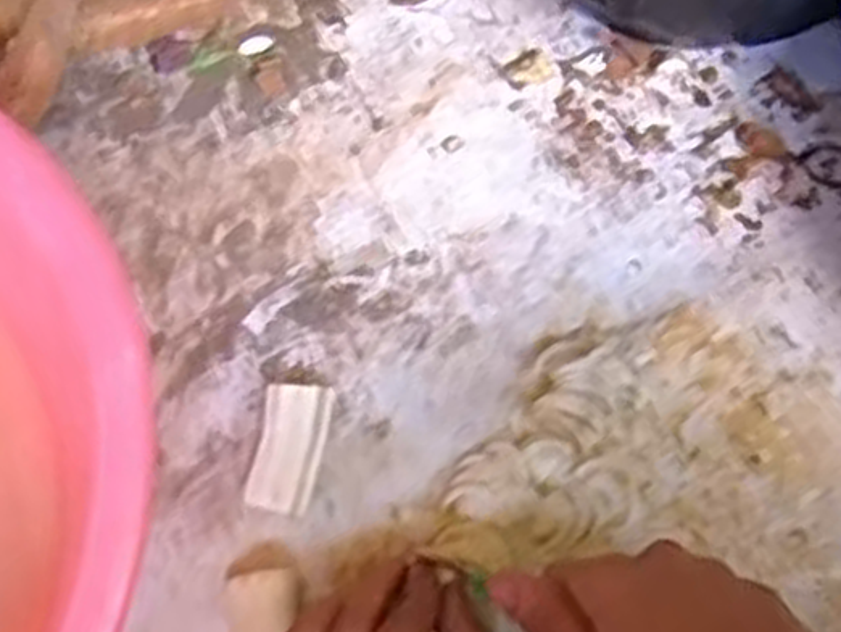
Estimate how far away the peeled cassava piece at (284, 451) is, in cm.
55.8
